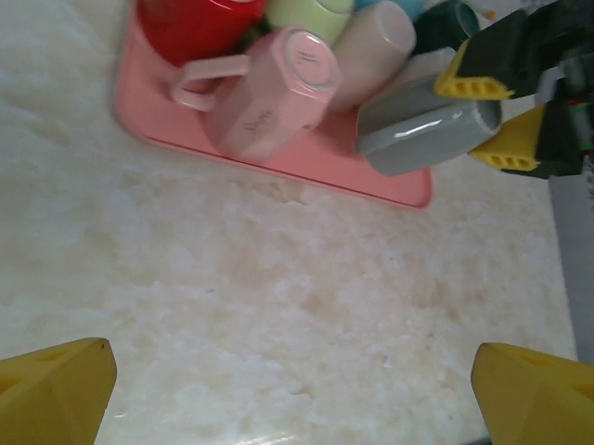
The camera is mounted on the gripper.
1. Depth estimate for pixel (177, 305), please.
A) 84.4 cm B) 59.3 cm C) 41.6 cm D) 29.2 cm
D) 29.2 cm
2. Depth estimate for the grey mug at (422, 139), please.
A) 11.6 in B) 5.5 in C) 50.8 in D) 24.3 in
A) 11.6 in
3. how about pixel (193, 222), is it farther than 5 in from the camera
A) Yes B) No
A) Yes
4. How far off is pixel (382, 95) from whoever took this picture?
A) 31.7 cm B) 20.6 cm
A) 31.7 cm
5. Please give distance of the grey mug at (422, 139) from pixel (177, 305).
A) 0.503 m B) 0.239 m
B) 0.239 m
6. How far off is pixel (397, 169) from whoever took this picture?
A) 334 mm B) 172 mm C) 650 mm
A) 334 mm
